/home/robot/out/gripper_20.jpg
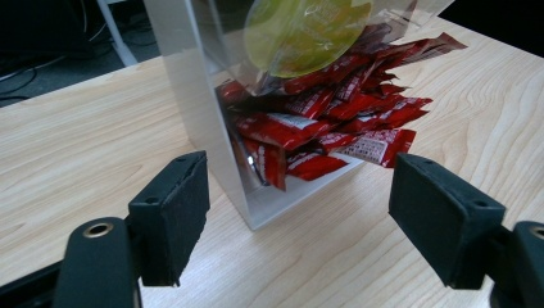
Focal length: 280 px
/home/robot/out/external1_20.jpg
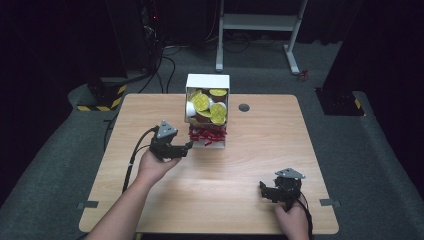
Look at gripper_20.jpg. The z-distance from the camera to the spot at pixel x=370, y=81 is 0.175 meters.
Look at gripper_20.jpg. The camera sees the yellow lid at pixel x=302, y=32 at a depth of 0.107 meters.
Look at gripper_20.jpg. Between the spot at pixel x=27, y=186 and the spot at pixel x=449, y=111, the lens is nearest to the spot at pixel x=27, y=186.
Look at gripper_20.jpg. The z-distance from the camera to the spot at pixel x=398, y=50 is 0.150 meters.
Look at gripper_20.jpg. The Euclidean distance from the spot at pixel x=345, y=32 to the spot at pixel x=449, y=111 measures 0.266 meters.
